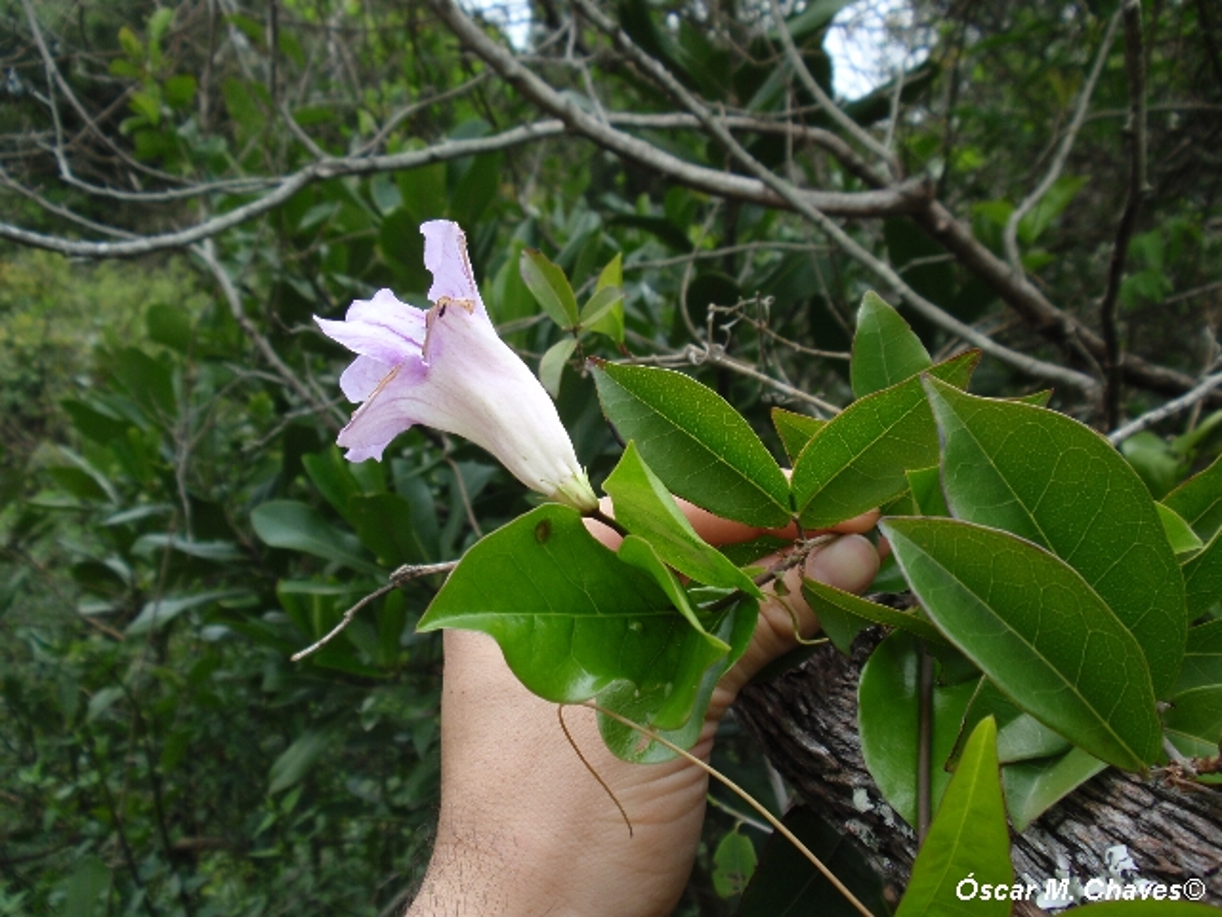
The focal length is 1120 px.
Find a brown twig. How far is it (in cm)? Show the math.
Location: (373, 597)
Edges: (289, 658), (455, 560)
Size in pixels = √((455 − 289)² + (658 − 560)²) = 193 px
Real size ≈ 4.8 cm
Distance from the camera = focal length × real size ÷ size in pixels = 1120 × 4.8 ÷ 193 = 27.9 cm
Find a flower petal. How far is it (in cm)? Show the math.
Location: (371, 341)
Edges: (314, 319), (417, 354)
Size in pixels = √((417 − 314)² + (354 − 319)²) = 109 px
Real size ≈ 2.8 cm
Distance from the camera = focal length × real size ÷ size in pixels = 1120 × 2.8 ÷ 109 = 28.8 cm
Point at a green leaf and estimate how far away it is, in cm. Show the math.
Location: (1068, 511)
Edges: (930, 381), (1186, 629)
Size in pixels = √((1186 − 930)² + (629 − 381)²) = 356 px
Real size ≈ 7.5 cm
Distance from the camera = focal length × real size ÷ size in pixels = 1120 × 7.5 ÷ 356 = 23.6 cm
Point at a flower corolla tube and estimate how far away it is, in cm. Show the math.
Location: (453, 377)
Edges: (358, 300), (594, 507)
Size in pixels = √((594 − 358)² + (507 − 300)²) = 314 px
Real size ≈ 7.9 cm
Distance from the camera = focal length × real size ÷ size in pixels = 1120 × 7.9 ÷ 314 = 28.2 cm
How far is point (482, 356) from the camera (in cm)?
28.2
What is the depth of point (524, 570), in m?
0.244
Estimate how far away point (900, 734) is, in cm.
26.7
